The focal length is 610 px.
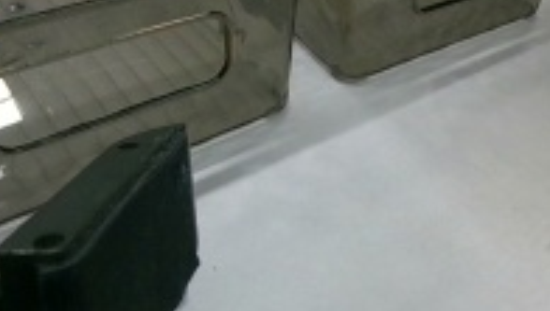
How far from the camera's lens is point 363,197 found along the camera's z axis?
23.9 cm

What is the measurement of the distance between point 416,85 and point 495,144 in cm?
5.0

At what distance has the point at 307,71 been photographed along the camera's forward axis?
29.5 centimetres

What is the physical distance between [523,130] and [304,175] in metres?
0.108

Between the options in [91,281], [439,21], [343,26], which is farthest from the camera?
[439,21]

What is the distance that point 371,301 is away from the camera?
0.678ft

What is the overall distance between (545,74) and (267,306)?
198mm

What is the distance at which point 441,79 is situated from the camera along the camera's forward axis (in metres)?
0.295

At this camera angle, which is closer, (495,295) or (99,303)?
(99,303)

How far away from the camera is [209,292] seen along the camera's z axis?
8.20 inches

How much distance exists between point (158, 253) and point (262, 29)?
155 mm

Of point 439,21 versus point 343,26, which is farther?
point 439,21

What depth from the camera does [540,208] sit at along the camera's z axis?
238 millimetres

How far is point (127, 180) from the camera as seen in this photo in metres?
0.085

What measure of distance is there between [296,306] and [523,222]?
9.7 centimetres

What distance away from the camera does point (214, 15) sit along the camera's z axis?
21.6 centimetres

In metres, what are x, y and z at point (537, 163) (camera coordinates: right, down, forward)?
(0.116, 0.004, 0.256)

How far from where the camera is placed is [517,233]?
228 millimetres

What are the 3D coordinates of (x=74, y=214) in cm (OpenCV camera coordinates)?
(-2.3, 0.7, 7.7)

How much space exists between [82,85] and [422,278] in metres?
0.166

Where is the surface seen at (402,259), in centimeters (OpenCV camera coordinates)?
(4.7, 3.8, 21.9)

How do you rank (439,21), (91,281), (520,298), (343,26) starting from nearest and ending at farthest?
(91,281) → (520,298) → (343,26) → (439,21)
